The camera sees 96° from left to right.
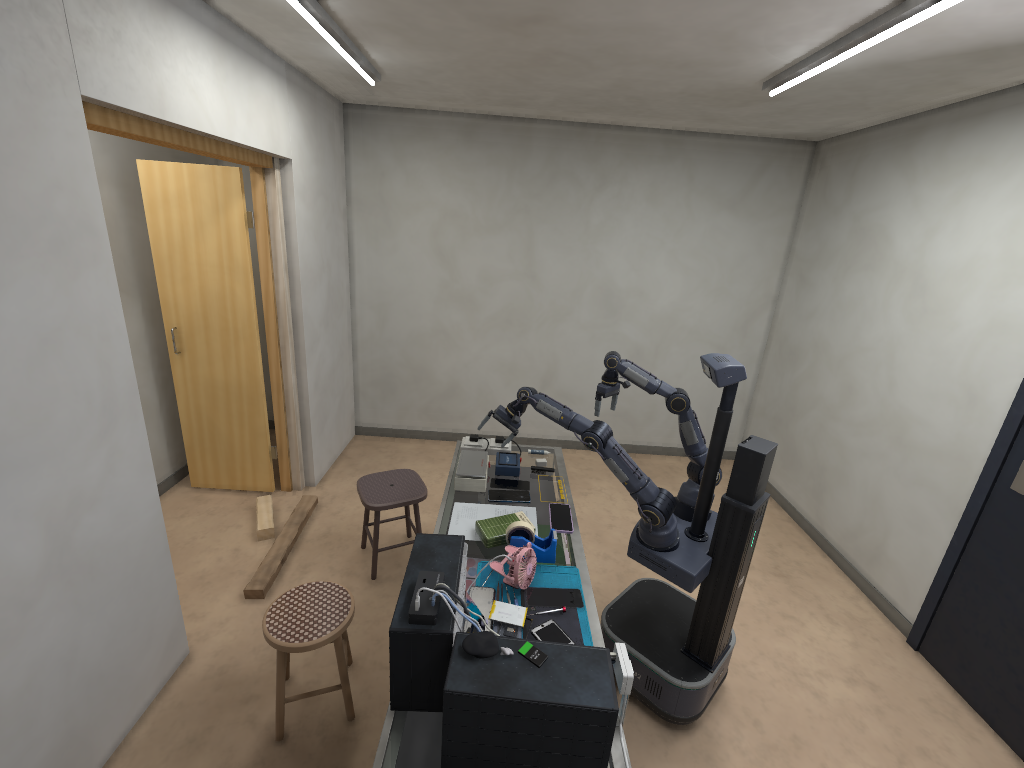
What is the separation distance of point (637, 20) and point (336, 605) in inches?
94.55

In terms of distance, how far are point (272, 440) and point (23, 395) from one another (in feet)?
9.047

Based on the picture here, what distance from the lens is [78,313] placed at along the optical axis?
135.9cm

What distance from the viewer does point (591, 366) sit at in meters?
3.866

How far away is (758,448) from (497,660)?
1148 mm

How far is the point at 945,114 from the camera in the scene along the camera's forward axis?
2339 mm

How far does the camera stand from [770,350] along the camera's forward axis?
3.734 metres

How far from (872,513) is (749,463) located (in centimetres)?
168.6

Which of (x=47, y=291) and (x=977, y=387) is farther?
(x=977, y=387)

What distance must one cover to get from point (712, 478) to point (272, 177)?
2.670m

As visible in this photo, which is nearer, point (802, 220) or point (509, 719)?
point (509, 719)

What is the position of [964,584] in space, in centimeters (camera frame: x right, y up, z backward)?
(200.6, -88.9, -206.2)

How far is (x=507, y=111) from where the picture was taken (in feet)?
10.332

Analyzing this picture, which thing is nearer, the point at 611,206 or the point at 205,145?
the point at 205,145

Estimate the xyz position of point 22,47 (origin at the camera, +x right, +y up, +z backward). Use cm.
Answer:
(-121.9, 83.8, -115.8)

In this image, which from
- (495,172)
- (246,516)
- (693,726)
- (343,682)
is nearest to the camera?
(343,682)

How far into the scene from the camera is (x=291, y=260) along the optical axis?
2754 mm

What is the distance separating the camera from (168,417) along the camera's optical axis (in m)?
3.053

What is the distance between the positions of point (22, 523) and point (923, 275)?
3.738m

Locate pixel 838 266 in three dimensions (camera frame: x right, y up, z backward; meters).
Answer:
(2.125, 0.765, -3.027)

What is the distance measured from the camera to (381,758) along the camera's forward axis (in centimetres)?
87.6

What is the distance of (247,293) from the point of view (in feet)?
8.867

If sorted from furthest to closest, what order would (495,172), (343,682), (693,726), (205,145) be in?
1. (495,172)
2. (205,145)
3. (693,726)
4. (343,682)
